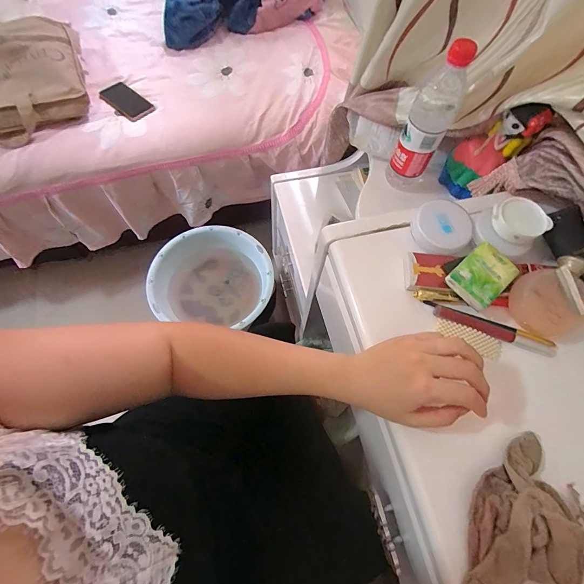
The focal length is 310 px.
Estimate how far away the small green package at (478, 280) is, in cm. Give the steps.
Edge pixels: (502, 254), (461, 298)
True size across the line of sight ~ 7.1 cm
Size in pixels = sqrt((502 - 461)**2 + (298 - 254)**2) = 60 px
Distance = focal length * true size / size in pixels = 310 * 7.1 / 60 = 36.7 cm
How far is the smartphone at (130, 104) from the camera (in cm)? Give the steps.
Edge pixels: (106, 88), (145, 116)
True size across the line of sight ~ 13.4 cm
Size in pixels = sqrt((145 - 106)**2 + (116 - 88)**2) = 48 px
Distance = focal length * true size / size in pixels = 310 * 13.4 / 48 = 86.5 cm
